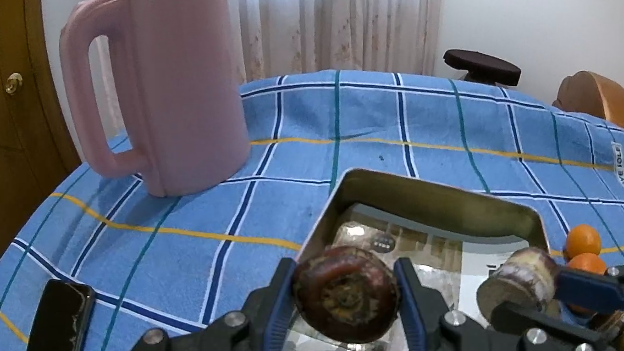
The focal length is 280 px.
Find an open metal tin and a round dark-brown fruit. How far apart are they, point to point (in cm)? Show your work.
Open metal tin: pixel (527, 214), depth ≈ 17.0 cm
Round dark-brown fruit: pixel (345, 298), depth ≈ 9.6 cm
Difference in the image plane ≈ 13.3 cm
Depth difference = 17.0 - 9.6 = 7.4 cm
Straight-line distance = √(difference in the image plane² + depth difference²) = √(13.3² + 7.4²) = 15.2 cm
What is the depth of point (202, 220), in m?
0.217
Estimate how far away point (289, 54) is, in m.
1.045
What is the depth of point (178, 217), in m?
0.220
